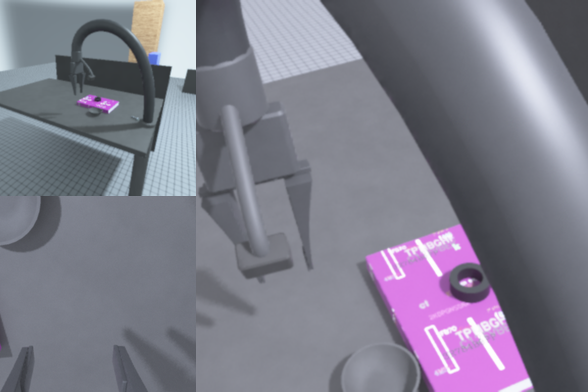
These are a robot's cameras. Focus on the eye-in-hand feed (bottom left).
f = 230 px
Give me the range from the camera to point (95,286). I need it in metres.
0.260
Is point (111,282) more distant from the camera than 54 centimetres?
Nope
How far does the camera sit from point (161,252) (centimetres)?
24.9
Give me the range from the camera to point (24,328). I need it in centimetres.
27.7
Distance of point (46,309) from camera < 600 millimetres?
Yep
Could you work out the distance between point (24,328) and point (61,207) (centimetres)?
15.2
